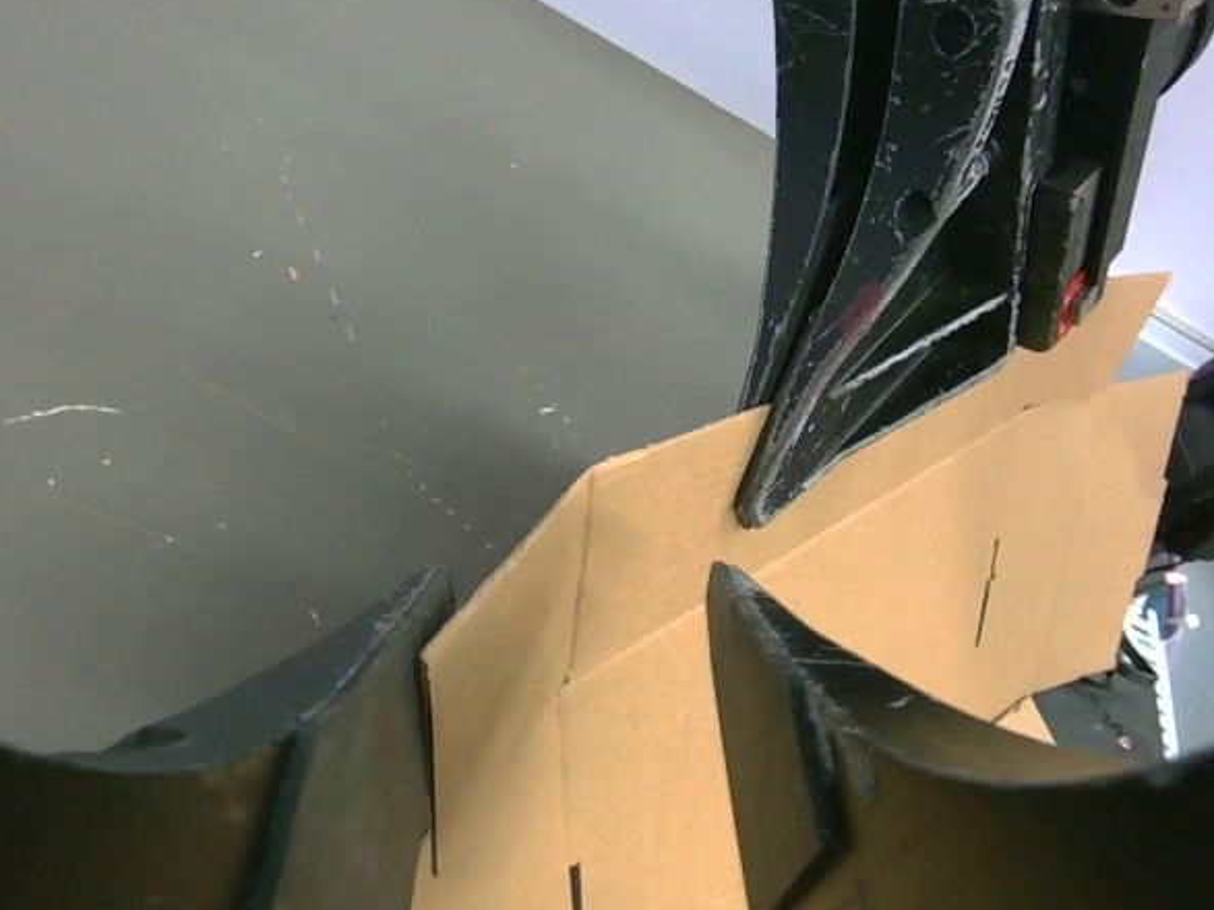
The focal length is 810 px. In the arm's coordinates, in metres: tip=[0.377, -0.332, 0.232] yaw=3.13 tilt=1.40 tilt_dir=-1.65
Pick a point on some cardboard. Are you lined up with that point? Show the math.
Cardboard: pixel (970, 553)
Where the gripper would land, going straight down: (555, 610)
Offset right in the image: about 0.201 m
Offset up in the image: about 0.078 m
Image right, in the arm's axes = (cos(yaw), sin(yaw)) = (cos(3.13), sin(3.13)) = (-1.000, 0.012)
Image up, in the arm's axes = (-sin(yaw), cos(yaw)) = (-0.012, -1.000)
Move = offset right * image right + offset up * image up = 0.201 * (-1.000, 0.012) + 0.078 * (-0.012, -1.000) = (-0.202, -0.076) m
Target = tip + move = (0.377, -0.332) + (-0.202, -0.076) = (0.175, -0.408) m
Length of the move = sqrt((-0.202)^2 + (-0.076)^2) = 0.216 m
Lined up (within 0.02 m)? 0.216 >= 0.02, so no
